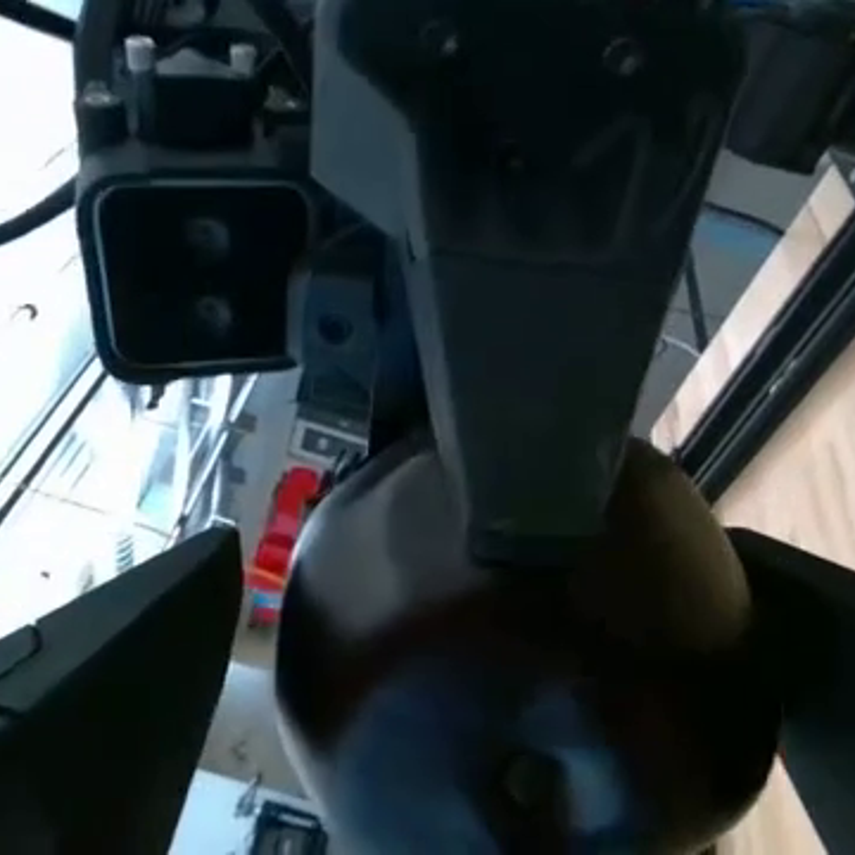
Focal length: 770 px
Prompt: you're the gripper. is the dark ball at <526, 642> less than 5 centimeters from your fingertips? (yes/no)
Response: Yes

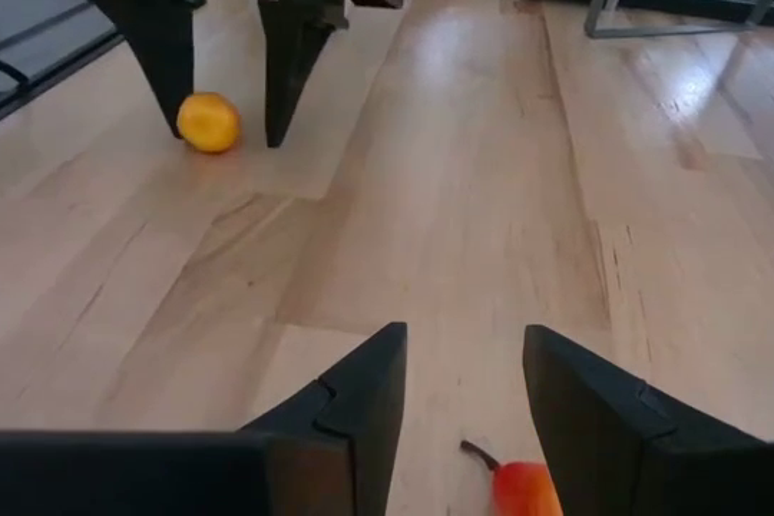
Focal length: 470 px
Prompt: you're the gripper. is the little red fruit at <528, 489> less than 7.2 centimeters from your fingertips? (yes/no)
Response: Yes

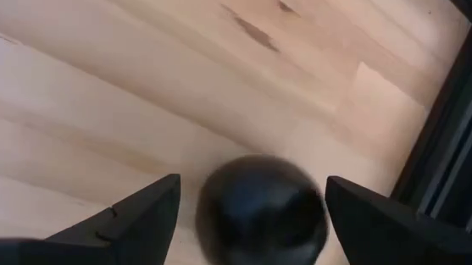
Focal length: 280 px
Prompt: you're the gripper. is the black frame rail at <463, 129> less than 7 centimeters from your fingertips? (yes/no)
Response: No

